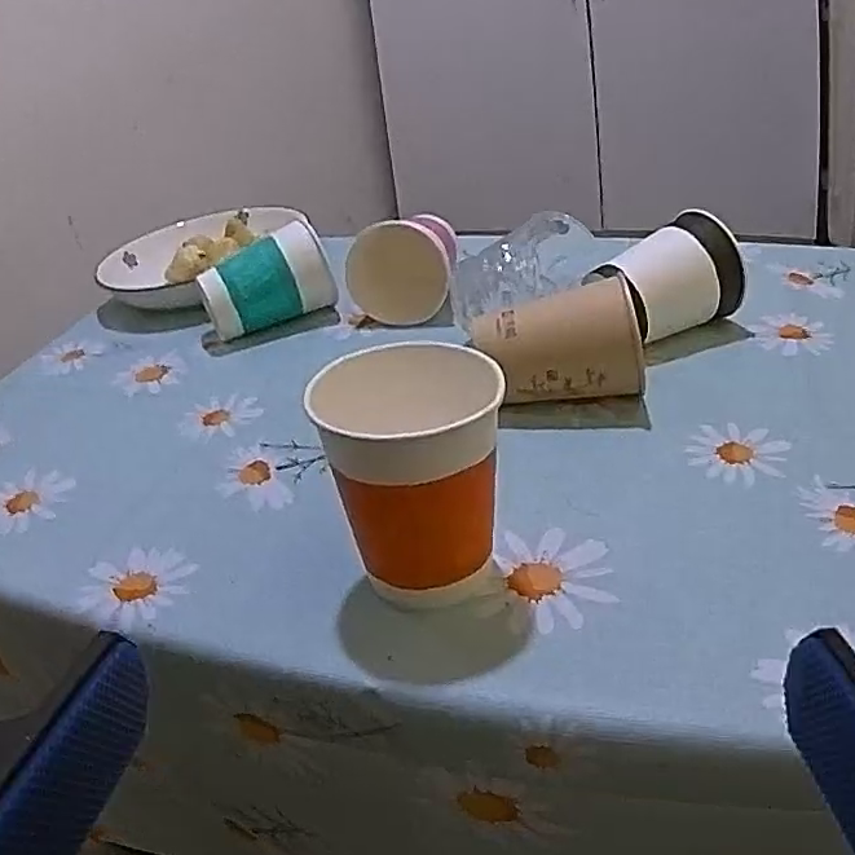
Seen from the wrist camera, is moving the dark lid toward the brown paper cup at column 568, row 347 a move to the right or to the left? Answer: left
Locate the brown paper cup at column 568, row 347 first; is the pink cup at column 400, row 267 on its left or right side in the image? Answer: left
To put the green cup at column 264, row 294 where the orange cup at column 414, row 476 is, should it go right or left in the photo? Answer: right
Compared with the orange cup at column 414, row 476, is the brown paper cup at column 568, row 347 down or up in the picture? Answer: up
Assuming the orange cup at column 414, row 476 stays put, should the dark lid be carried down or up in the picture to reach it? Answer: down
